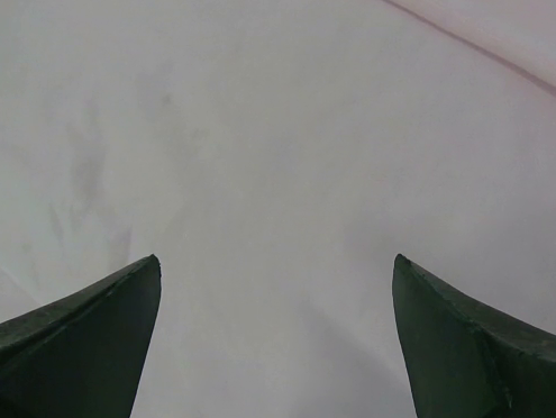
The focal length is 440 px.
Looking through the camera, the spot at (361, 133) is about 24 cm away.
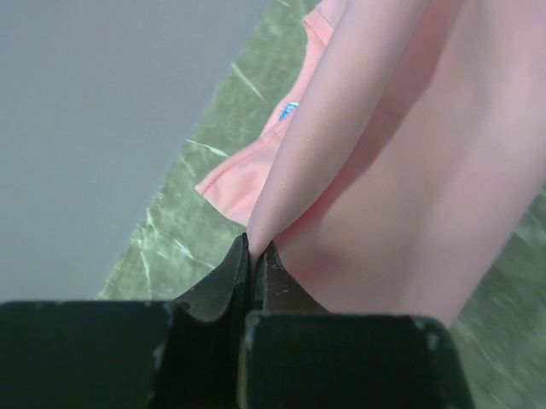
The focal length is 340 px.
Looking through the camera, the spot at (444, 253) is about 17 cm away.
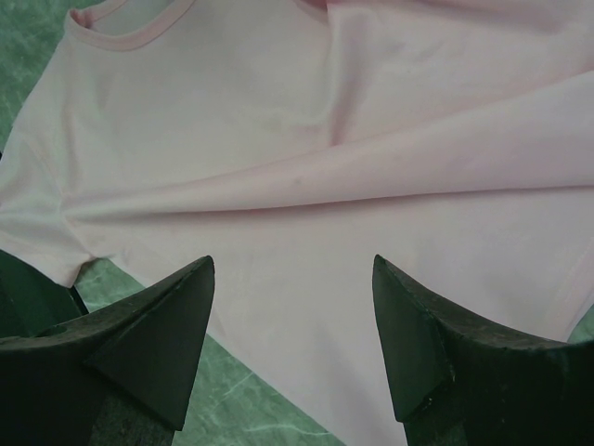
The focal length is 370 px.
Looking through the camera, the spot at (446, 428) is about 7 cm away.
